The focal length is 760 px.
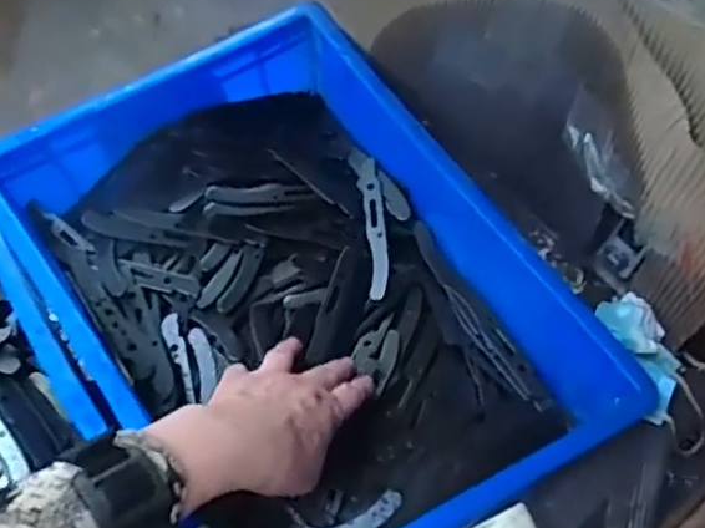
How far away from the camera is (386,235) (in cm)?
61.9

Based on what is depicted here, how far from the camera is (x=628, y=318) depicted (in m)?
0.505

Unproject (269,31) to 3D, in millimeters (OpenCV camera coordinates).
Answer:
(-67, -187, 615)

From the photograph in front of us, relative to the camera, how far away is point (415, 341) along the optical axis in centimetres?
58.8

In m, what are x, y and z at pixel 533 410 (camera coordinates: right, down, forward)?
(0.133, 0.107, 0.552)

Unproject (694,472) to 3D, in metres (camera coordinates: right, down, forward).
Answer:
(0.250, 0.153, 0.549)

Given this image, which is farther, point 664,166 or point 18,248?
point 18,248

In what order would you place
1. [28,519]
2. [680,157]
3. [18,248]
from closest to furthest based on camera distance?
[28,519]
[680,157]
[18,248]

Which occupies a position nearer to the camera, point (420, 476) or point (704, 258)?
point (704, 258)

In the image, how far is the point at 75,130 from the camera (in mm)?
599

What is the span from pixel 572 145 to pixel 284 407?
0.236m

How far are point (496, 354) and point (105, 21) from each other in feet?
4.695

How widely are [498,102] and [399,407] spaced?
233 millimetres

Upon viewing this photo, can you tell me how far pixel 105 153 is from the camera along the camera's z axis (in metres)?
0.627

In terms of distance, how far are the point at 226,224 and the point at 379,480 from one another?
233 millimetres

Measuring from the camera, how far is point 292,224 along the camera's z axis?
24.32 inches

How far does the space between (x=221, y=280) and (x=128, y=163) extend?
137 mm

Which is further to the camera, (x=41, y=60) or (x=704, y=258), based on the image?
(x=41, y=60)

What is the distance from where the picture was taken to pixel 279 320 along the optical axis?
1.941ft

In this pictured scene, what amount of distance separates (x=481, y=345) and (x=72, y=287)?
12.29 inches

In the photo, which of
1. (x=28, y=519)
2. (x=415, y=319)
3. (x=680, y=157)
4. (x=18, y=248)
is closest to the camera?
(x=28, y=519)

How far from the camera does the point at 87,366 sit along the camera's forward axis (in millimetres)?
481

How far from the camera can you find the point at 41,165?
0.605 m
